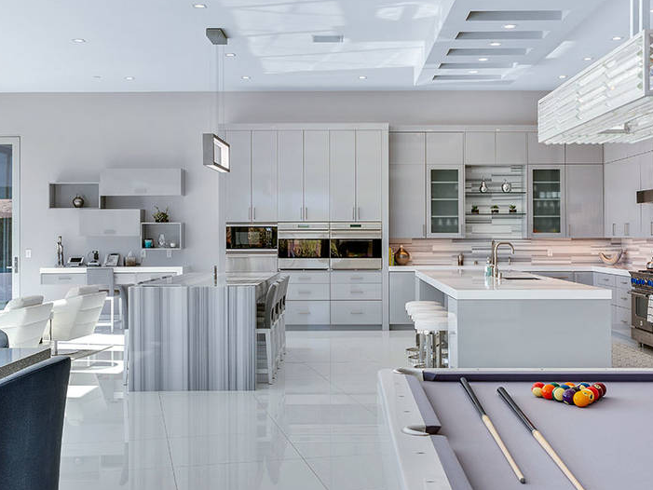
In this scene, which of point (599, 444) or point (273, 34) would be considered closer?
point (599, 444)

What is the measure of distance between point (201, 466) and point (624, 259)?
6.73 m

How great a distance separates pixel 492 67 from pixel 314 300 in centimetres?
358

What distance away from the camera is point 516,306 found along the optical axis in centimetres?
459

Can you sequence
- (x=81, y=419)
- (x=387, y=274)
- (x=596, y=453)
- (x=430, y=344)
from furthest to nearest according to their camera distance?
1. (x=387, y=274)
2. (x=430, y=344)
3. (x=81, y=419)
4. (x=596, y=453)

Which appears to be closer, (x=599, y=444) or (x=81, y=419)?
(x=599, y=444)

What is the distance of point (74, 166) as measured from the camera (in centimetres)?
891

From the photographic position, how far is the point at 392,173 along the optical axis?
8.46 meters

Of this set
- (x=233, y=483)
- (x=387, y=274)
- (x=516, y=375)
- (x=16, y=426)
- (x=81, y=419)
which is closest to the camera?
(x=16, y=426)

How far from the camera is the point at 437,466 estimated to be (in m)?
1.58

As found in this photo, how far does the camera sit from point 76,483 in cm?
344

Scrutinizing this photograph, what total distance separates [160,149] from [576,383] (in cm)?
730

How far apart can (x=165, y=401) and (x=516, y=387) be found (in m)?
3.19

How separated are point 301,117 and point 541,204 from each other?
132 inches

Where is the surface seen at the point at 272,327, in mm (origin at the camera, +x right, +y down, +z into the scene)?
(-468, 714, 5755)

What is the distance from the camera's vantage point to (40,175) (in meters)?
8.93

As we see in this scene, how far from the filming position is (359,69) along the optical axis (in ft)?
24.7

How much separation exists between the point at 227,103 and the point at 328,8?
356 cm

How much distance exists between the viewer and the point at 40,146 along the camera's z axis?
892 centimetres

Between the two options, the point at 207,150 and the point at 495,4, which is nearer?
the point at 495,4

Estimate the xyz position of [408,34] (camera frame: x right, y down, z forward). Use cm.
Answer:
(78, -201, 618)

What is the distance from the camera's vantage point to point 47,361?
7.50 feet

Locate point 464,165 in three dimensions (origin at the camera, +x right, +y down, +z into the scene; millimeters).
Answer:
(1782, -1030, 8422)
